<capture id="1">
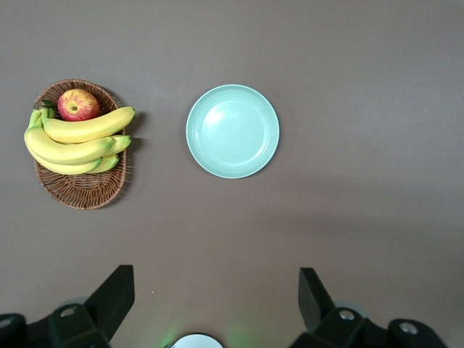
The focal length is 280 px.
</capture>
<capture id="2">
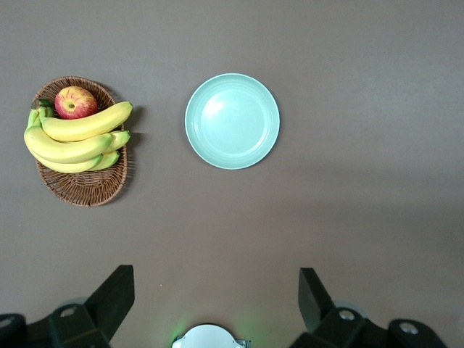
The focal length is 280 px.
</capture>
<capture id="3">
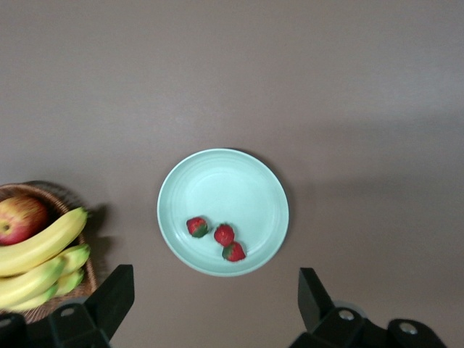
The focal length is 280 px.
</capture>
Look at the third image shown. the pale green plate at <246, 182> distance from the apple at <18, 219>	34.1 cm.
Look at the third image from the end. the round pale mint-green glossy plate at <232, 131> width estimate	19.9 cm.
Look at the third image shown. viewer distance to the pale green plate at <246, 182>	42.8 cm.
